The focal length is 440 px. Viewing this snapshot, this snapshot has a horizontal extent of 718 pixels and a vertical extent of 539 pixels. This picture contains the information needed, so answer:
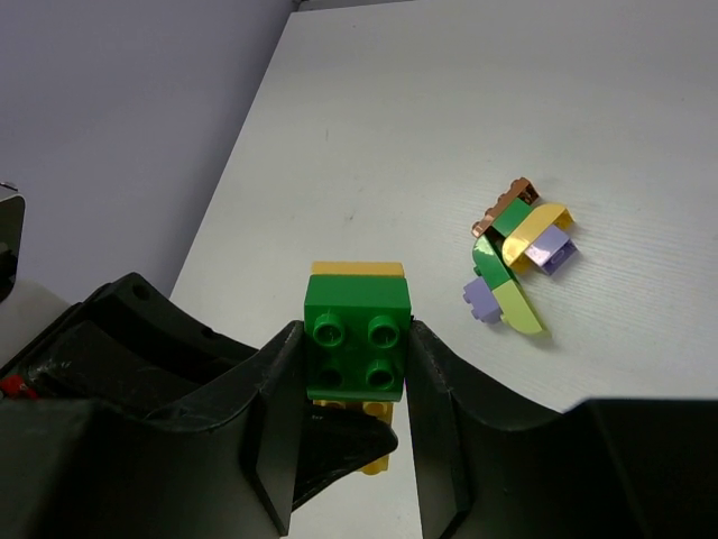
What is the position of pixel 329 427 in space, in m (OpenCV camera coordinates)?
(-0.010, 0.059, 0.163)

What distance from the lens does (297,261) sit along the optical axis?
0.54m

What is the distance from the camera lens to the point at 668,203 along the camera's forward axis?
0.33 meters

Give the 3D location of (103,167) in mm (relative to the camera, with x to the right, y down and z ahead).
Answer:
(-348, -138, 607)

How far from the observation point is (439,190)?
450mm

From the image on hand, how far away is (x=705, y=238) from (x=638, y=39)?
0.18 m

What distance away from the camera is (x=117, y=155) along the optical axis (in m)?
0.61

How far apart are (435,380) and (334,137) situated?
0.51 m

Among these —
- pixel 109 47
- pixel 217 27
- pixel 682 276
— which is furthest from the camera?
pixel 217 27

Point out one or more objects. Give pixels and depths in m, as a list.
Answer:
- joined green brick (356,298): 0.135 m

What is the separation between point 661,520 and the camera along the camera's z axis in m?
0.03

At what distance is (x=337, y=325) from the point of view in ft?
0.42

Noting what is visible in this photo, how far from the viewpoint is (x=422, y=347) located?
0.11 metres

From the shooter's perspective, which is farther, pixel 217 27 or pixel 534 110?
pixel 217 27

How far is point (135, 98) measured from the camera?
1.996ft

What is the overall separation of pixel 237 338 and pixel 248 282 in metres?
0.07

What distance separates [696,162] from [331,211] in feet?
1.15

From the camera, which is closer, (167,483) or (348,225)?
(167,483)
